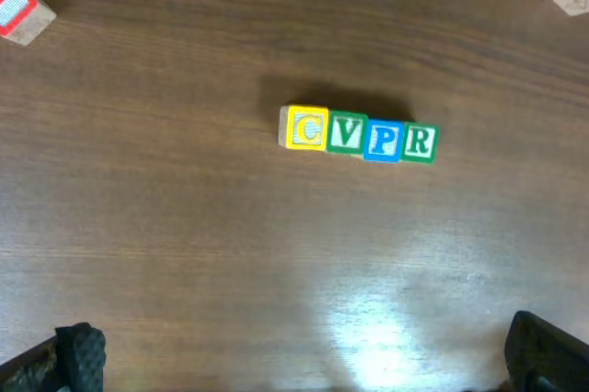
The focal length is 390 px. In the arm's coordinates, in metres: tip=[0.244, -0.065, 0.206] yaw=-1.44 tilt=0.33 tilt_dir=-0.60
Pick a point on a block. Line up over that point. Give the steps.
Block: at (305, 121)
Where the gripper would land: (230, 191)
Offset right in the image ≈ 0.051 m
Offset up in the image ≈ 0.055 m
Image right, in the arm's axes = (cos(yaw), sin(yaw)) = (cos(-1.44), sin(-1.44)) = (0.130, -0.991)
Image up, in the arm's axes = (-sin(yaw), cos(yaw)) = (0.991, 0.130)
Move = offset right * image right + offset up * image up = 0.051 * (0.130, -0.991) + 0.055 * (0.991, 0.130) = (0.061, -0.043) m
New position = tip + move = (0.244, -0.065) + (0.061, -0.043) = (0.305, -0.108) m
Distance to move = sqrt(0.061^2 + (-0.043)^2) = 0.075 m
Lined up to begin with (within 0.02 m)? 0.075 >= 0.02, so no
